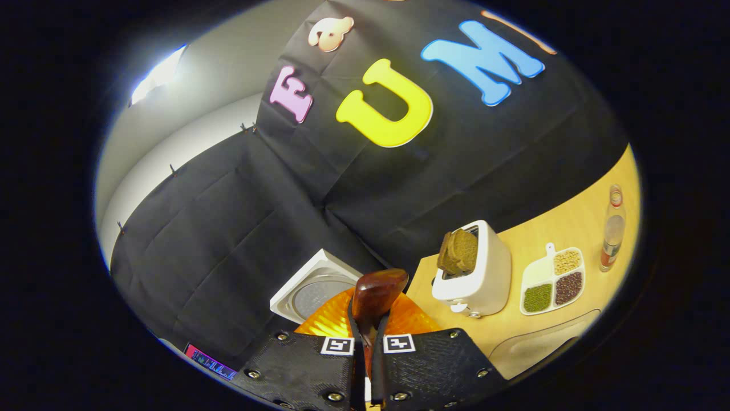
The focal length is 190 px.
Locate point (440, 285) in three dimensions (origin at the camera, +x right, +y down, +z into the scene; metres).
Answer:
(0.160, 0.189, 0.345)

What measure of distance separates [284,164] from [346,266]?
0.755 m

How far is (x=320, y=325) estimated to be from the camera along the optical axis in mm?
81

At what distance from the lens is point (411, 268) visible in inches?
34.46

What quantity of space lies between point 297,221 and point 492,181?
881 mm

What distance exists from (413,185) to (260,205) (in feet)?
2.856

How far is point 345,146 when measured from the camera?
2.229 ft

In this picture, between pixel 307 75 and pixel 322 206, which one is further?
pixel 322 206

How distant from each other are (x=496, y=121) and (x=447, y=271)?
49.0 cm

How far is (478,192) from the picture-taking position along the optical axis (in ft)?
1.772

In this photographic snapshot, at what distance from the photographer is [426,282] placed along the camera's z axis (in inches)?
24.71

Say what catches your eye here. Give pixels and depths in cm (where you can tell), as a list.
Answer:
- spoon (379,291): 8.6 cm
- small bottle (613,228)
- cooker lid (316,288): 34.4 cm
- white toaster (476,274): 28.4 cm

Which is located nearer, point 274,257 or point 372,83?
point 372,83

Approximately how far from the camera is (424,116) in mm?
487

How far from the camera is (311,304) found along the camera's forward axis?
353mm

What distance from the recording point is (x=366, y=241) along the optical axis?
36.21 inches

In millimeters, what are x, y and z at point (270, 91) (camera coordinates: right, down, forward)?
(-486, -668, 642)

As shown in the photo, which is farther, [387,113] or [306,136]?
[306,136]
